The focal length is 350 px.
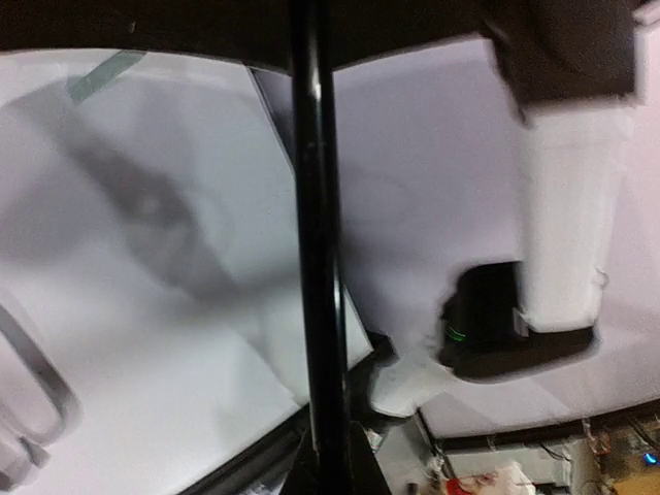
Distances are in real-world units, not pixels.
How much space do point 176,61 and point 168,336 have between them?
0.533m

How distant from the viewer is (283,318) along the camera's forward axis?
0.577 meters

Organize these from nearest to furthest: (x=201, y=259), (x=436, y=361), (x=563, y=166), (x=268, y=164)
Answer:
1. (x=563, y=166)
2. (x=436, y=361)
3. (x=201, y=259)
4. (x=268, y=164)

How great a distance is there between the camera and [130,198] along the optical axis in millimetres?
455

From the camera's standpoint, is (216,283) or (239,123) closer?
(216,283)

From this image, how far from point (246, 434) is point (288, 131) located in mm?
625

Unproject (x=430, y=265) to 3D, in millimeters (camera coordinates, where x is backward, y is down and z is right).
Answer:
(-631, 29, 200)

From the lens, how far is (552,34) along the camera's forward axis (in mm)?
76

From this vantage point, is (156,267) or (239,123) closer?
(156,267)

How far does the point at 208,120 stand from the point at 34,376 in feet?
1.701

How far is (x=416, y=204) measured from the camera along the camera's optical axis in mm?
630

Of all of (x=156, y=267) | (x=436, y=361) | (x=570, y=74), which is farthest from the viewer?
(x=156, y=267)

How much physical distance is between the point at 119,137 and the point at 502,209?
62.6cm

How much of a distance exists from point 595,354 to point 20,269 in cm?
85.2

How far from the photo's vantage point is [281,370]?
1.755 ft

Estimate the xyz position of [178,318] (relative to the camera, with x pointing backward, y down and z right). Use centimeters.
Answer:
(-45.0, 9.3, -19.4)

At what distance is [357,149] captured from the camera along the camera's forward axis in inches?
26.88

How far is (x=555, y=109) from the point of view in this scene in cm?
9.2

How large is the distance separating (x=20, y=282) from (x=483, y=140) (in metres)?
0.699

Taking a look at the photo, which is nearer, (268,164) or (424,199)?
(424,199)

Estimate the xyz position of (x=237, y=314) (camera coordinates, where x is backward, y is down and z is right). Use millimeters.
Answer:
(-520, 97, -127)

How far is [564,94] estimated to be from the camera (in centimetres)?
8.5

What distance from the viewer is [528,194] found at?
139 millimetres
